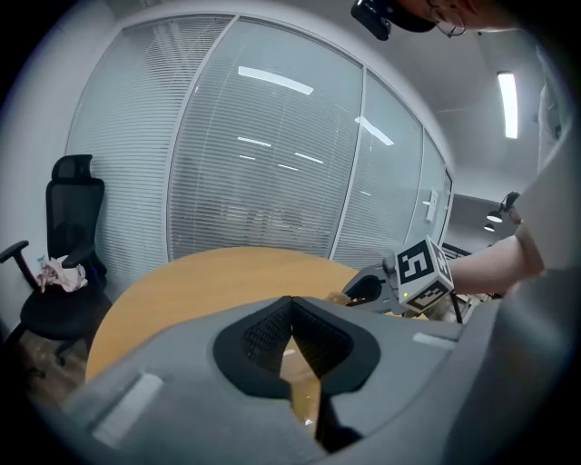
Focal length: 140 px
- Distance of the surface at (227, 233) from the lens? No need to be exact.
- roughly 750 mm
- Please tell me the depth of the surface at (379, 185) as seen from the camera. No need to be exact.
- roughly 1006 mm
- What distance separates the surface at (249, 214) from the camera? No need to be exact.
- roughly 762 mm
- Distance from the surface at (379, 185) to the surface at (224, 290)? No need to be exact.
- roughly 1273 mm
